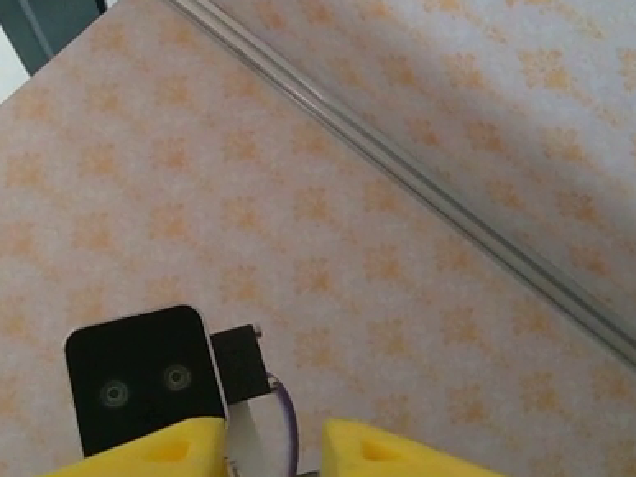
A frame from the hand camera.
1. what is distance of pixel x=125, y=377 to the camera
18.8 cm
2. Tell me the distance from the viewpoint to pixel x=562, y=2.
51.4 cm
3. i need the depth for pixel x=36, y=55
282.9 cm
